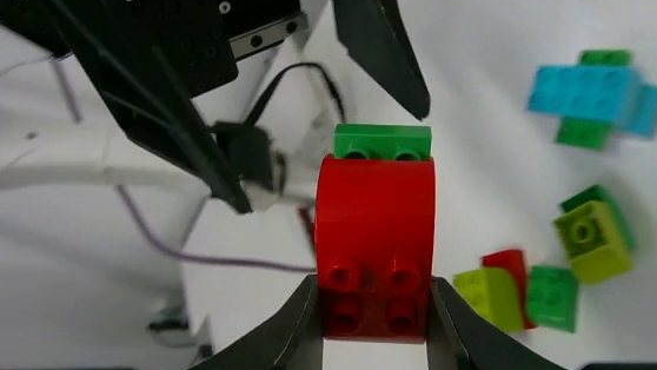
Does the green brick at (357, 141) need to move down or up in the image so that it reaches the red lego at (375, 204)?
down
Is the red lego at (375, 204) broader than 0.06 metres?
Nope.
